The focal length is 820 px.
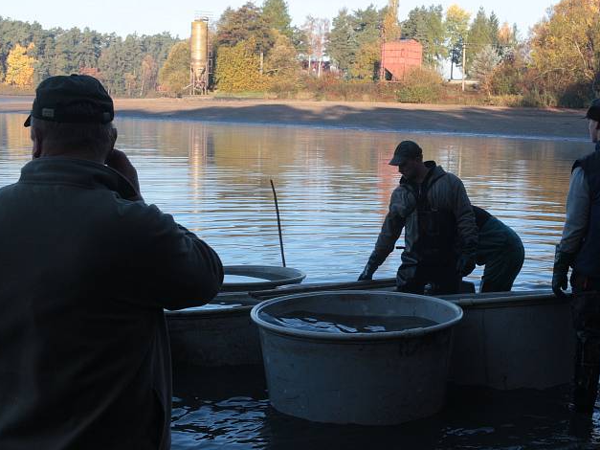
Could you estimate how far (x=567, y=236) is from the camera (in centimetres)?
513

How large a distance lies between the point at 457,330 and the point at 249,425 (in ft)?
5.27

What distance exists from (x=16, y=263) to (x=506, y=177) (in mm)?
20277

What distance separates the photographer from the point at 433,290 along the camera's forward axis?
6.65 meters

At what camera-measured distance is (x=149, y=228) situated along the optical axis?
6.78 feet

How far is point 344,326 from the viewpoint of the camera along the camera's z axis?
227 inches

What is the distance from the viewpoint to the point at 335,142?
35.7 meters

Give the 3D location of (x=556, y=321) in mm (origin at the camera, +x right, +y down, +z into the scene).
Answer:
(1812, 680, 5740)

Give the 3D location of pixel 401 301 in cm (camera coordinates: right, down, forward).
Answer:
(73, 55, 587)

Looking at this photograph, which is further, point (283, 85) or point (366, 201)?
point (283, 85)

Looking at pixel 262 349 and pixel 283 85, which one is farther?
pixel 283 85

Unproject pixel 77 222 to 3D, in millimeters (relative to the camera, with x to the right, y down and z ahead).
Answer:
(-548, -6, 2029)

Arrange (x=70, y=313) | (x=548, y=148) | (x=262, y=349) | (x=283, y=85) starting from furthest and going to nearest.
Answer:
(x=283, y=85) → (x=548, y=148) → (x=262, y=349) → (x=70, y=313)

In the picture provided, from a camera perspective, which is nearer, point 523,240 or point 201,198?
point 523,240

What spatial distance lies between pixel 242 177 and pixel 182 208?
19.2 feet

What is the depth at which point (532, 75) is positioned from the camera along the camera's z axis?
183ft

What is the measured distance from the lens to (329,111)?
2104 inches

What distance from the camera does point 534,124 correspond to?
42.3 metres

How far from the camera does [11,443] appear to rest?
2.09 meters

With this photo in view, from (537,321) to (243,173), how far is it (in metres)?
17.2

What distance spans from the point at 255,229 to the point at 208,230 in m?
0.78

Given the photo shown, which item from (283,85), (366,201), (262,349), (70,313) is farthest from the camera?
(283,85)

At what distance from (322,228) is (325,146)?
19.2m
